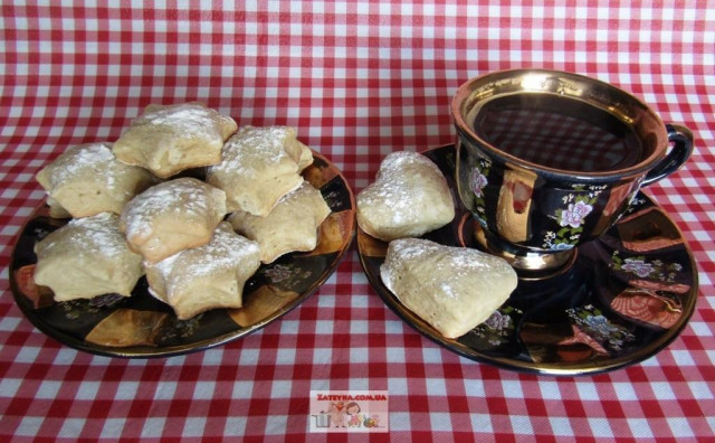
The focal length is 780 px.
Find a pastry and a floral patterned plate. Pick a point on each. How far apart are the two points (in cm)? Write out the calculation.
Pastry: at (447, 283), depth ≈ 30.1 cm
Floral patterned plate: at (154, 317), depth ≈ 31.3 cm
Difference across the image ≈ 11.8 cm
Depth difference = 31.3 - 30.1 = 1.2 cm
Straight-line distance = √(difference across the image² + depth difference²) = √(11.8² + 1.2²) = 11.9 cm
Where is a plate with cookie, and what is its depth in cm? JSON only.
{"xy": [178, 234], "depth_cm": 30.5}
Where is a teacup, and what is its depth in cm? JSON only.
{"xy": [554, 161], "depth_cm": 30.7}
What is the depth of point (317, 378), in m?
0.313
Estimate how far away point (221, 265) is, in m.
0.308
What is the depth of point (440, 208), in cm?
35.0
